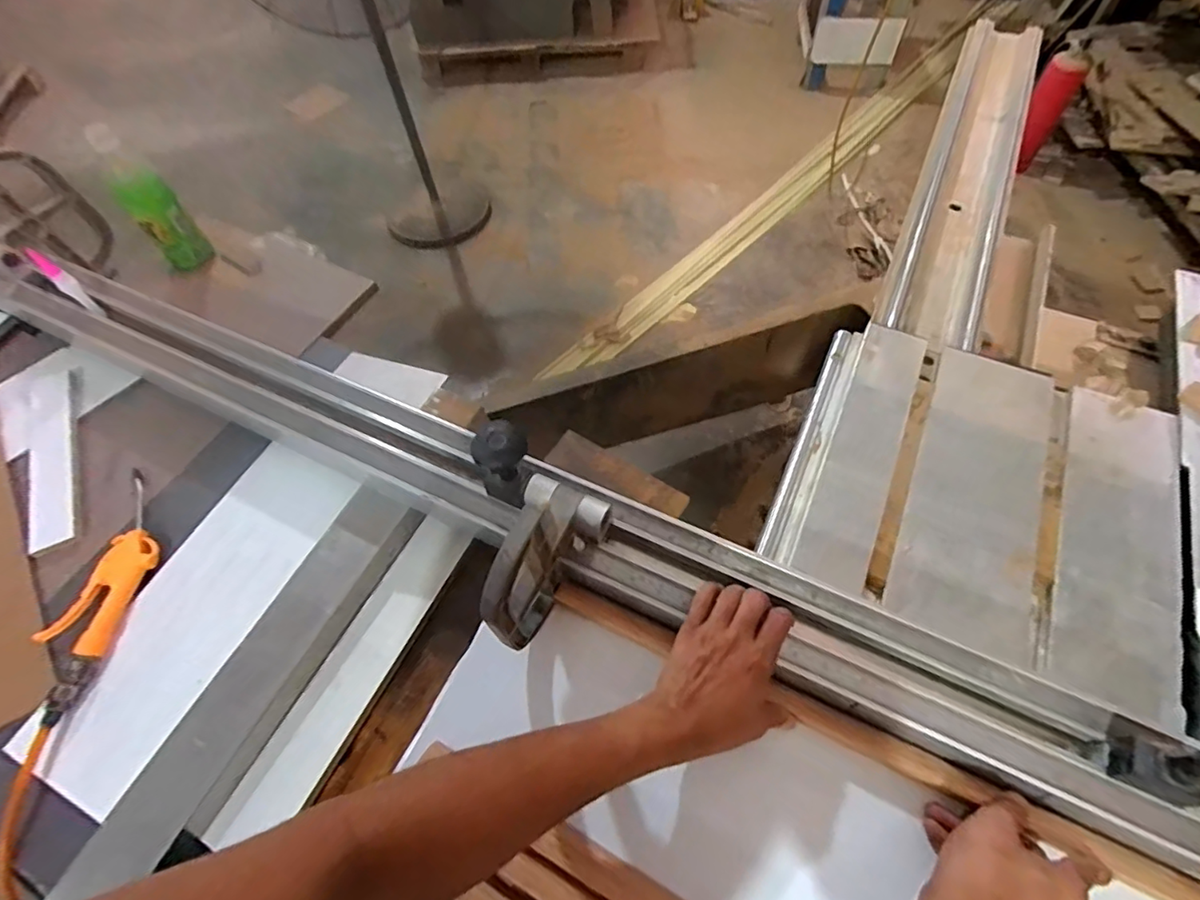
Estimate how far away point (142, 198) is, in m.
0.797
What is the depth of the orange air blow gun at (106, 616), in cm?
62.0
